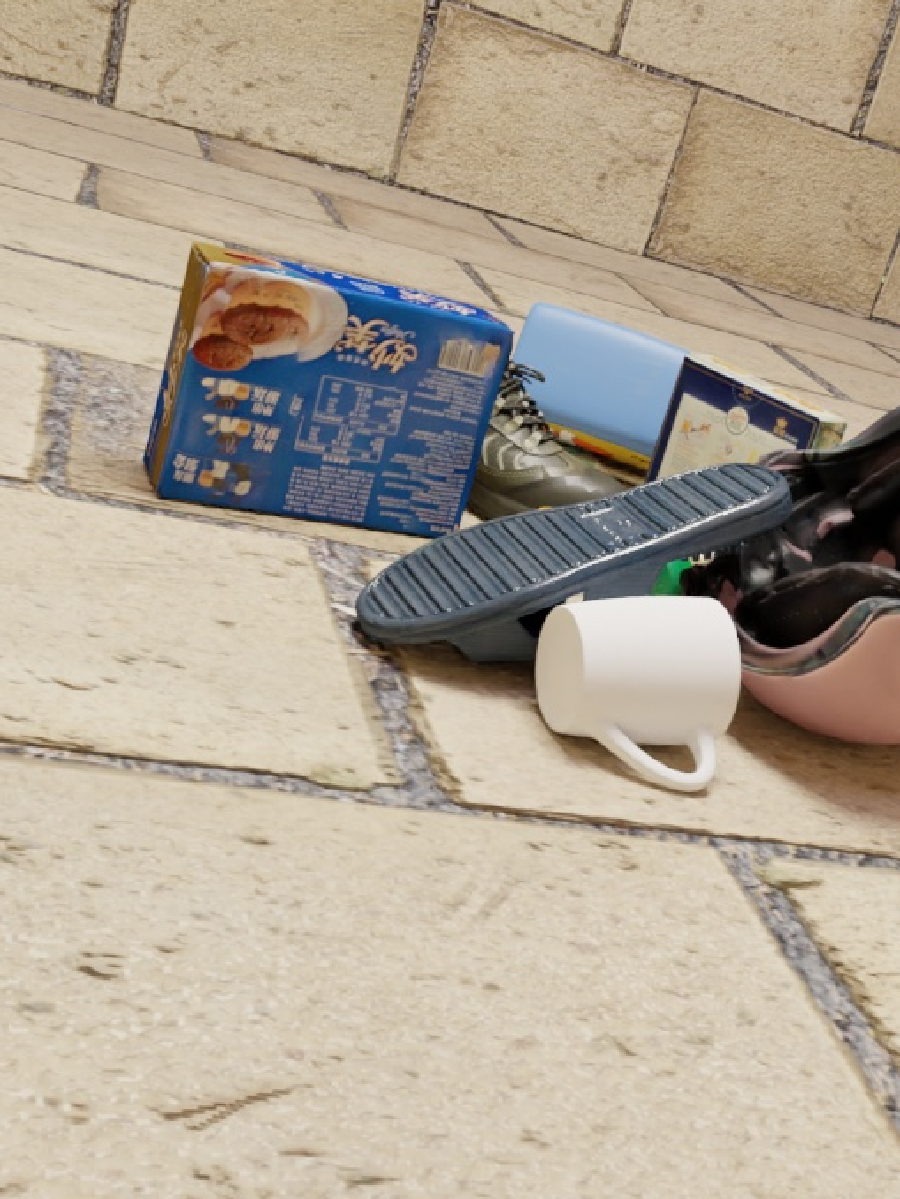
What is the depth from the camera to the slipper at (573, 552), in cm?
94.3
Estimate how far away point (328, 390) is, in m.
1.032
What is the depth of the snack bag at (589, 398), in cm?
146.0
